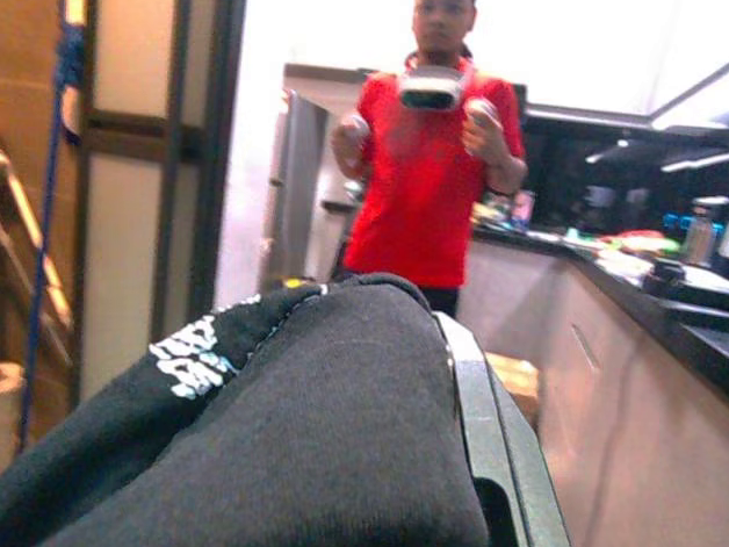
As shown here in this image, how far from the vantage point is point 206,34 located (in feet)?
2.961

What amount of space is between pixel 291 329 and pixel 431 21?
1113mm

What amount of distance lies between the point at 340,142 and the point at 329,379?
106.4cm

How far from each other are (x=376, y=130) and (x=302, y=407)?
44.74 inches

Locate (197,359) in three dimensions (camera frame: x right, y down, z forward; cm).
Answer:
(-3.1, 1.6, 8.5)

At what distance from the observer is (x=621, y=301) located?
1005 mm

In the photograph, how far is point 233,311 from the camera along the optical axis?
9.6 cm

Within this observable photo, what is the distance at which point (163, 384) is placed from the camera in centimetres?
8.2

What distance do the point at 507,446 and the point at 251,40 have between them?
3.599 ft

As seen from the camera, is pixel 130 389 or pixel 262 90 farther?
pixel 262 90

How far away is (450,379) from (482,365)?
1.5 cm

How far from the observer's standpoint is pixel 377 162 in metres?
1.148

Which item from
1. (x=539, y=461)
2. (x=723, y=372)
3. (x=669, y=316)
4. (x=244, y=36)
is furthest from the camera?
(x=244, y=36)

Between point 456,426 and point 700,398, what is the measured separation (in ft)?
2.316

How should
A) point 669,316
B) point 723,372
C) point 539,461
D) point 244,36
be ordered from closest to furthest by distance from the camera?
point 539,461 < point 723,372 < point 669,316 < point 244,36

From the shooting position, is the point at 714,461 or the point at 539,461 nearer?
the point at 539,461

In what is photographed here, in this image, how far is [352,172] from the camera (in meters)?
1.183

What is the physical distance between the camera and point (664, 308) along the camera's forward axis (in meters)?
0.723

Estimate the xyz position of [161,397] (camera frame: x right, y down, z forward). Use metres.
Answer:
(-0.035, 0.021, 0.080)

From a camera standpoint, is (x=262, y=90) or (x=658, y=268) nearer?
(x=658, y=268)

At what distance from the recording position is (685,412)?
2.110 feet

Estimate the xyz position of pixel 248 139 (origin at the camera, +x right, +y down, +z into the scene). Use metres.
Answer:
(-0.265, -0.306, 1.060)

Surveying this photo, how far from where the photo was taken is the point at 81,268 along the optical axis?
0.993 m
